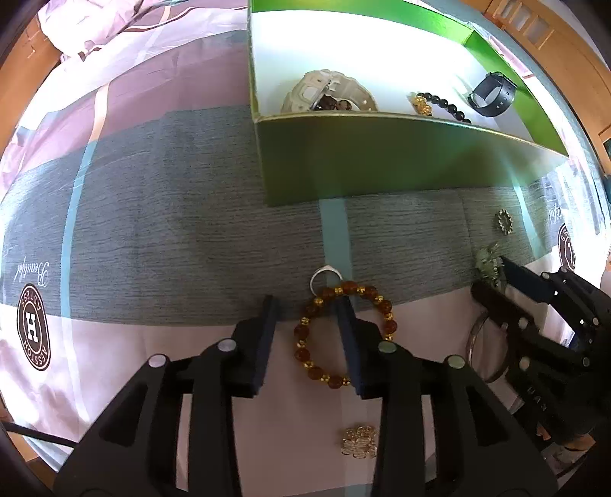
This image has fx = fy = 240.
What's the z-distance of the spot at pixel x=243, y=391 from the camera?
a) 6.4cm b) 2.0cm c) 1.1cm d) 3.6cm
a)
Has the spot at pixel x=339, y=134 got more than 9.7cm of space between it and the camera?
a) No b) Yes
a)
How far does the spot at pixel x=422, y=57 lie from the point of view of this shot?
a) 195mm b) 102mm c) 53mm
a)
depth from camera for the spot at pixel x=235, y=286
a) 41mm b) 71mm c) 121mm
c)
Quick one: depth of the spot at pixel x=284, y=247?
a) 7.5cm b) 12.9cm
b)
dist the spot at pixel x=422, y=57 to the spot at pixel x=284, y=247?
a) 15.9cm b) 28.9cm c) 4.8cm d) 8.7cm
b)
